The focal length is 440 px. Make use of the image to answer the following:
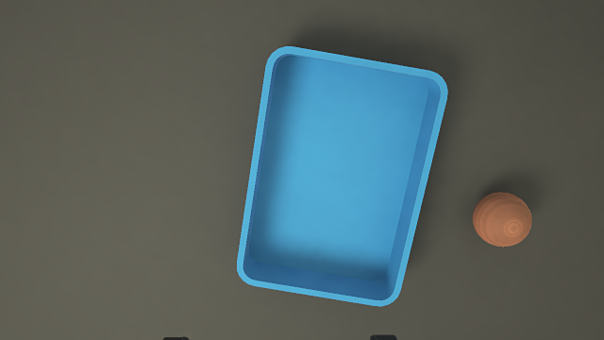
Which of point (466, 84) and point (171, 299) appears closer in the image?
point (466, 84)

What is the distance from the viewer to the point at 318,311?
39.1 centimetres

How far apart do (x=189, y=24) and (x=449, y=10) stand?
7.88 inches

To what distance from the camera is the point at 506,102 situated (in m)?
0.347

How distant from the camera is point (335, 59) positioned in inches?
12.07

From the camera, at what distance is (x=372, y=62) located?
12.06 inches

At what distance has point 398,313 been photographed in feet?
1.278

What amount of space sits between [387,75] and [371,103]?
0.025m

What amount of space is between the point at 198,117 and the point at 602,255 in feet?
1.183

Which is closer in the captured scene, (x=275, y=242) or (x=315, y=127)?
(x=315, y=127)

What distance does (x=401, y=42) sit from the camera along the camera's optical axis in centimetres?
33.8

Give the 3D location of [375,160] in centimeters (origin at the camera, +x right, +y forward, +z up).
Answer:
(6.0, 35.6, 0.8)

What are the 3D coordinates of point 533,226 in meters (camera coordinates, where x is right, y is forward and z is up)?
(0.196, 0.369, -0.047)

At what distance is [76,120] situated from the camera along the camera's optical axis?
357mm

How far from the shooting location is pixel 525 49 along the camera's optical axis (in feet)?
1.108

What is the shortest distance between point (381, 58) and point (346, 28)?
0.035 m
